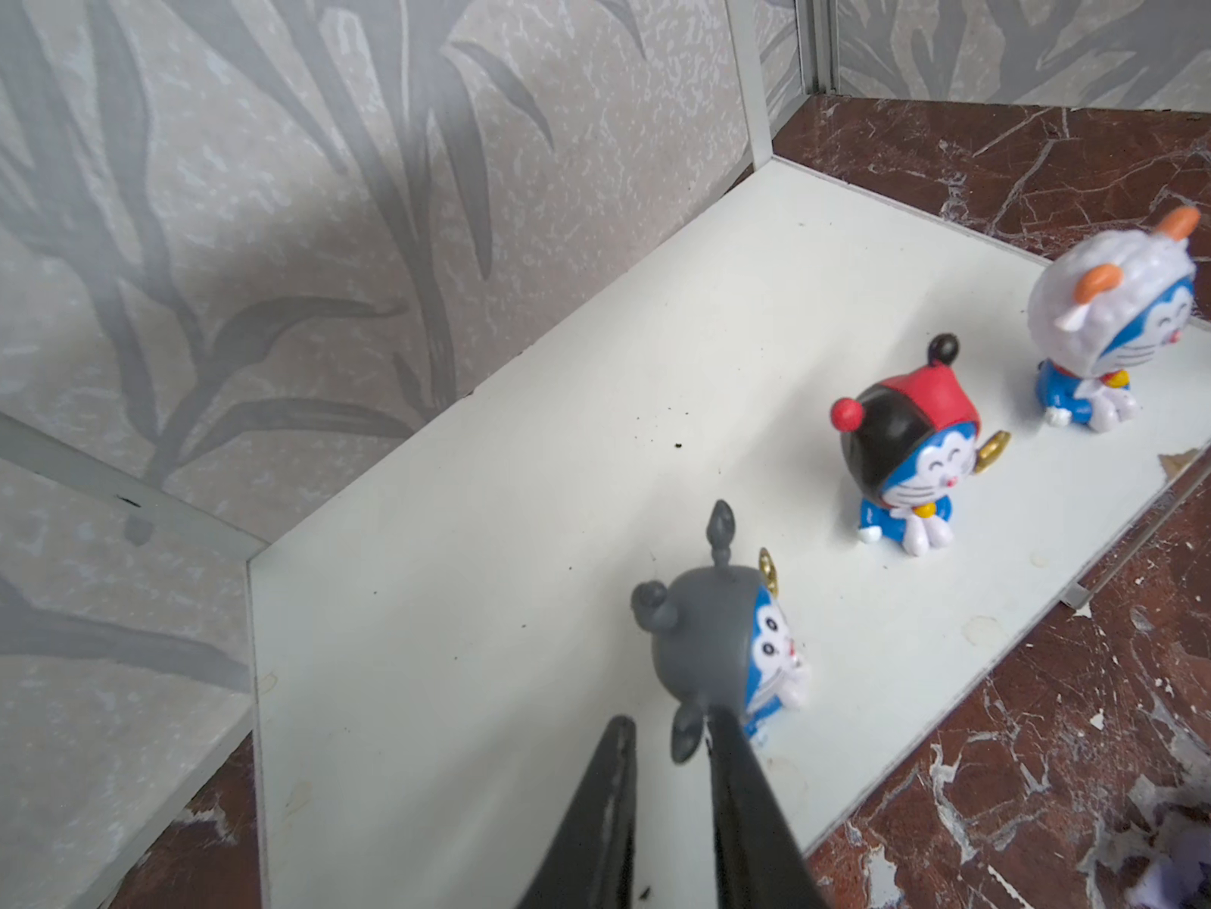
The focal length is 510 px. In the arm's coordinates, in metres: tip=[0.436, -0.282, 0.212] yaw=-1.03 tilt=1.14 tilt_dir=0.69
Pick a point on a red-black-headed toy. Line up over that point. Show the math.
Red-black-headed toy: at (910, 424)
Where the gripper would land: (669, 747)
Gap right in the image ≈ 0.056 m
Gap up in the image ≈ 0.053 m
Image right, in the arm's axes = (cos(yaw), sin(yaw)) = (cos(-1.03), sin(-1.03)) = (0.515, -0.857)
Image up, in the arm's axes = (-sin(yaw), cos(yaw)) = (0.857, 0.515)
Move = gap right * image right + gap up * image up = 0.056 * (0.515, -0.857) + 0.053 * (0.857, 0.515) = (0.074, -0.021) m
Goal = tip + move = (0.436, -0.282) + (0.074, -0.021) = (0.510, -0.303) m
Distance to move = sqrt(0.074^2 + (-0.021)^2) = 0.077 m
Lined up before moving (within 0.02 m)? 0.077 >= 0.02, so no
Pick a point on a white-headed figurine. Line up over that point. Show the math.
White-headed figurine: at (1112, 298)
Where the gripper would land: (669, 747)
Gap right in the image ≈ 0.103 m
Gap up in the image ≈ 0.073 m
Image right, in the arm's axes = (cos(yaw), sin(yaw)) = (cos(-1.03), sin(-1.03)) = (0.515, -0.857)
Image up, in the arm's axes = (-sin(yaw), cos(yaw)) = (0.857, 0.515)
Move = gap right * image right + gap up * image up = 0.103 * (0.515, -0.857) + 0.073 * (0.857, 0.515) = (0.116, -0.051) m
Goal = tip + move = (0.436, -0.282) + (0.116, -0.051) = (0.552, -0.333) m
Distance to move = sqrt(0.116^2 + (-0.051)^2) = 0.127 m
Lined up before moving (within 0.02 m)? 0.127 >= 0.02, so no
